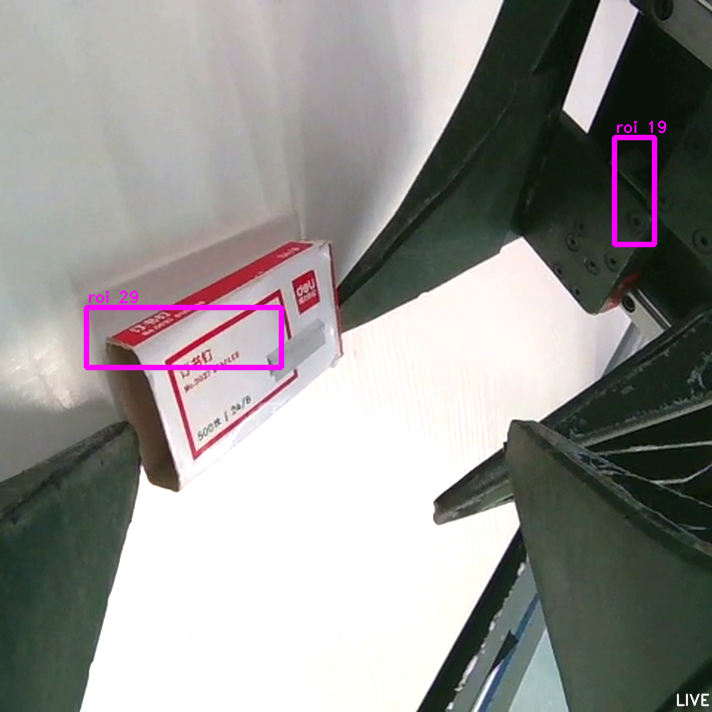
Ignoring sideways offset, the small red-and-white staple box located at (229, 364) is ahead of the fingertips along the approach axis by 2 centimeters.
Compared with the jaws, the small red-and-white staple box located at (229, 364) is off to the left.
